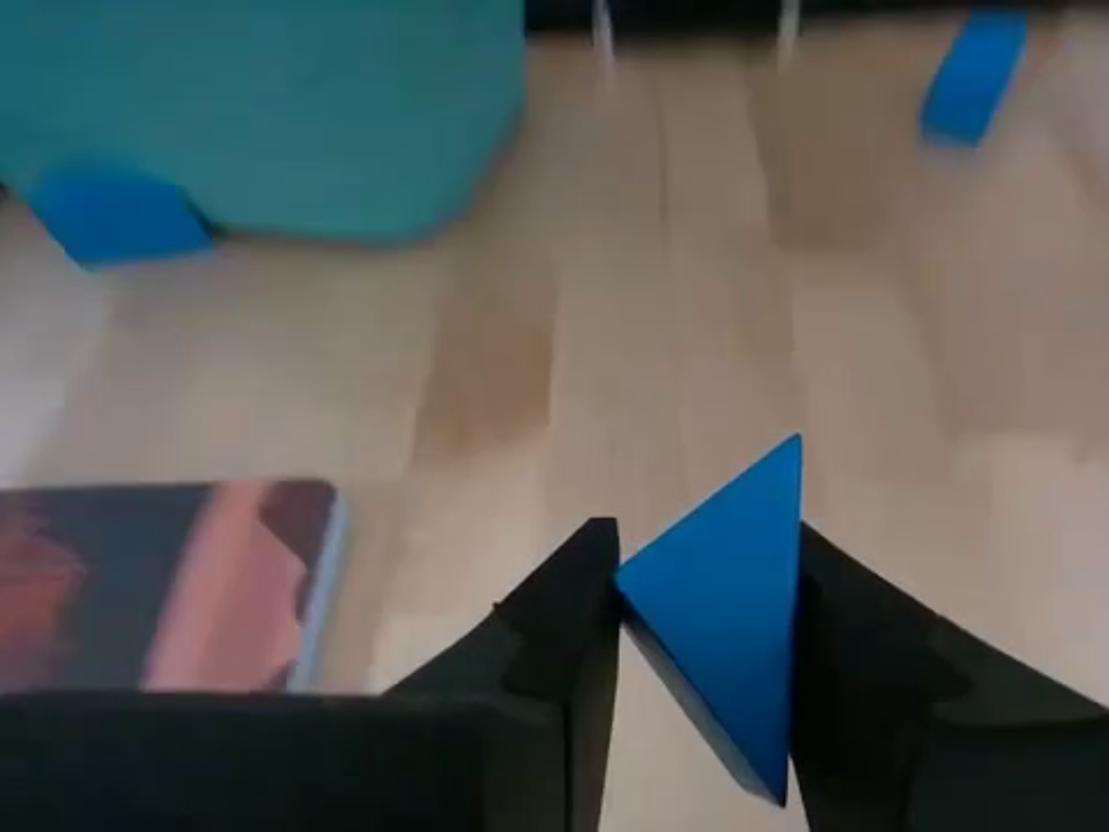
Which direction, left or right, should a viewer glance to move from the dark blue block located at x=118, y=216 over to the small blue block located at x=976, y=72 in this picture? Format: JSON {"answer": "right"}
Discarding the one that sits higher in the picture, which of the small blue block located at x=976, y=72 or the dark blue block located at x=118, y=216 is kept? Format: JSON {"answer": "the dark blue block"}
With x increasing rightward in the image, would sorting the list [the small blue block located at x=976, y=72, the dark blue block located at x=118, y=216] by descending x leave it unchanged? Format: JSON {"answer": "yes"}
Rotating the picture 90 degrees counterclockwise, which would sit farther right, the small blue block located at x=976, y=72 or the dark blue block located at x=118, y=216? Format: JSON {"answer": "the dark blue block"}
